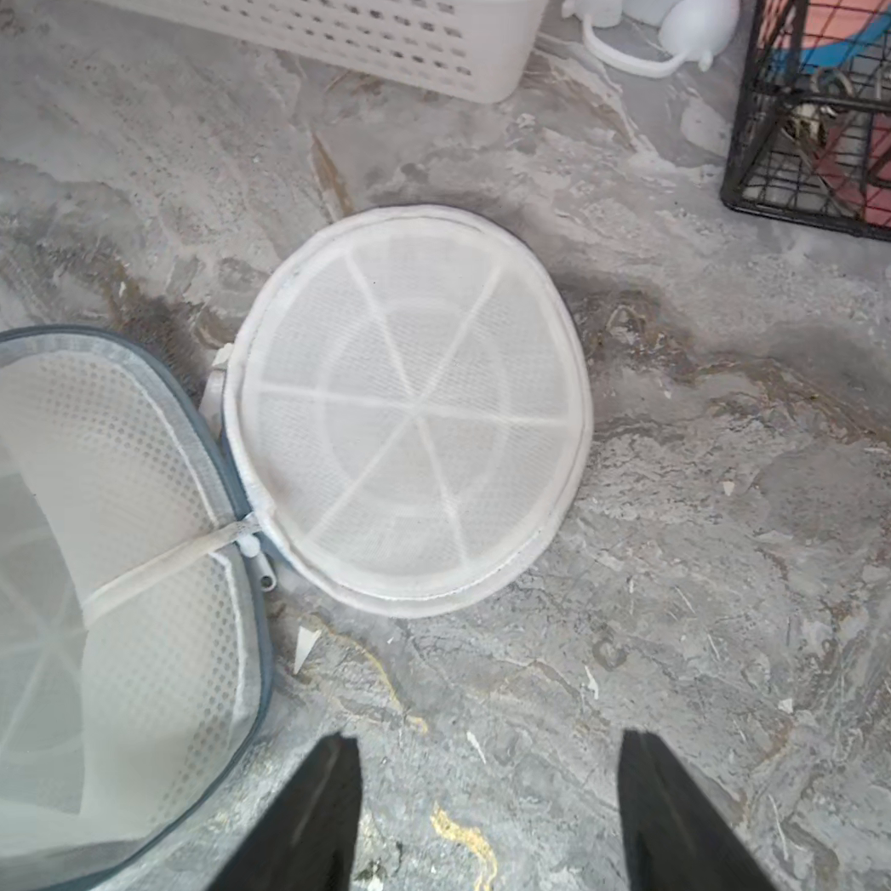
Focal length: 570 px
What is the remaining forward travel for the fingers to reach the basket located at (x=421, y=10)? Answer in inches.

8.0 in

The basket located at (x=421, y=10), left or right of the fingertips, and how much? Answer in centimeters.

3.0 cm to the left

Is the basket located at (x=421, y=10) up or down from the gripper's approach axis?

up

